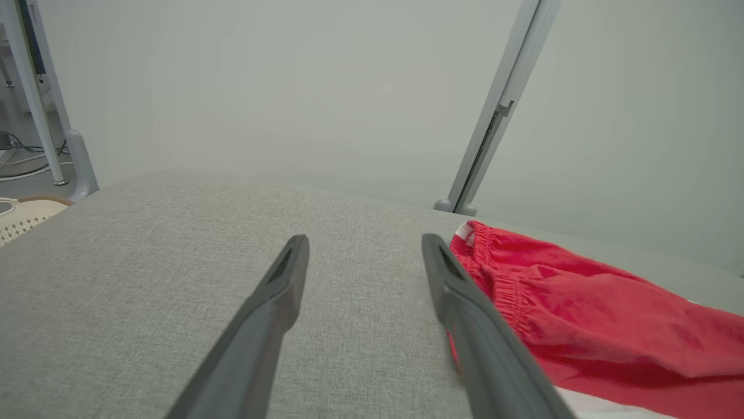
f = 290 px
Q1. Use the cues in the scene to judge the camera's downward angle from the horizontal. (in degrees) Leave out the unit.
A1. 29

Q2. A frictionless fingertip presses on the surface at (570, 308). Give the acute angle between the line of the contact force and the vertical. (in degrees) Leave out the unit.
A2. 18

